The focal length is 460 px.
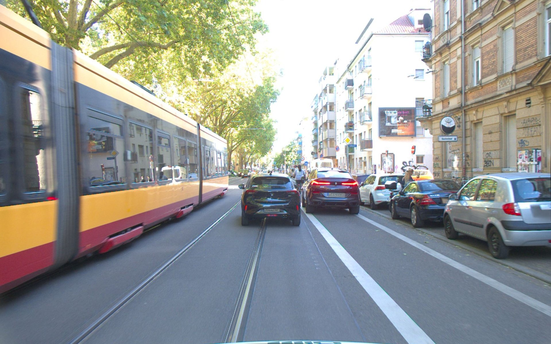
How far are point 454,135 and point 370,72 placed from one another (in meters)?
24.6

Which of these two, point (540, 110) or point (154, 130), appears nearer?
point (154, 130)

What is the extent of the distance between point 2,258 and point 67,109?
2.30m

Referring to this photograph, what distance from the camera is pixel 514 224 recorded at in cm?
810

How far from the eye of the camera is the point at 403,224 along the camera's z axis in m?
14.1

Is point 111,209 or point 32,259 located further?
point 111,209

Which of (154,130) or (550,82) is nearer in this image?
(154,130)

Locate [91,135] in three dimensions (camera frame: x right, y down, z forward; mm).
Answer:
(-2990, -512, 7364)

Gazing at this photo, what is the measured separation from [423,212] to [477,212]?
3.42 metres

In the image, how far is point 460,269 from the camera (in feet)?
25.2

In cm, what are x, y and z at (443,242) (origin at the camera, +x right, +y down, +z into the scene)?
(374, 161, 1062)

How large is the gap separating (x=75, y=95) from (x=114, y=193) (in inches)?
75.2

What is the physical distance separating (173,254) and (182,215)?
19.2 ft

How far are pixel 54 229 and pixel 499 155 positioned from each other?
2027 cm

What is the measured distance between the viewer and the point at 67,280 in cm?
673

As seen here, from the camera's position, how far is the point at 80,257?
6970 millimetres

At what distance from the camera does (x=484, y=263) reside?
818 cm

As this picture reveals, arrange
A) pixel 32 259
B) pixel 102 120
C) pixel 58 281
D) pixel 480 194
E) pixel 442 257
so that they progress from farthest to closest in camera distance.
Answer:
1. pixel 480 194
2. pixel 442 257
3. pixel 102 120
4. pixel 58 281
5. pixel 32 259

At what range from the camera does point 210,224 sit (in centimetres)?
1362

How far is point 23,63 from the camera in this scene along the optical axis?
5.25 m

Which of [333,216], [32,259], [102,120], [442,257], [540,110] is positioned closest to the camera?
[32,259]

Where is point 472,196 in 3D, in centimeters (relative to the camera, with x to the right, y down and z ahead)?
(425, 58, 1024)

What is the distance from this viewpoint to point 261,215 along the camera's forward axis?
12540mm
